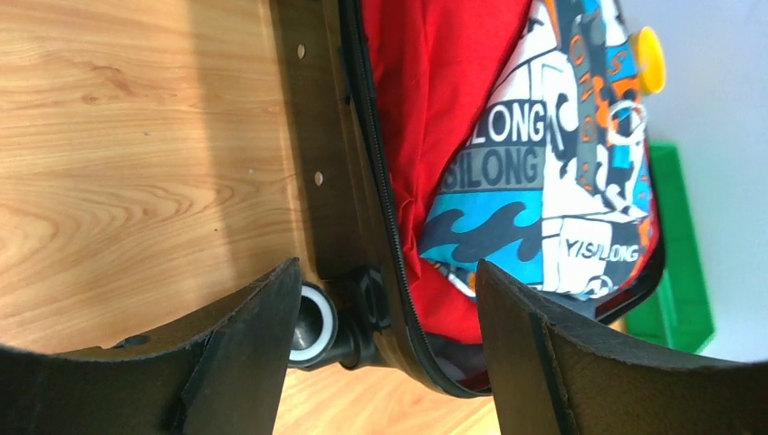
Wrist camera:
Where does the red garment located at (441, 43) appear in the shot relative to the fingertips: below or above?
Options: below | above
above
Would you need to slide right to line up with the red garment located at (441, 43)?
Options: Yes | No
Yes
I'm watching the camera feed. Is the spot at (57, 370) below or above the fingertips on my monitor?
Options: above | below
below
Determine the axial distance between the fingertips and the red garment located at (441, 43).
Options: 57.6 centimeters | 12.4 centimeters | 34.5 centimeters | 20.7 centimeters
12.4 centimeters
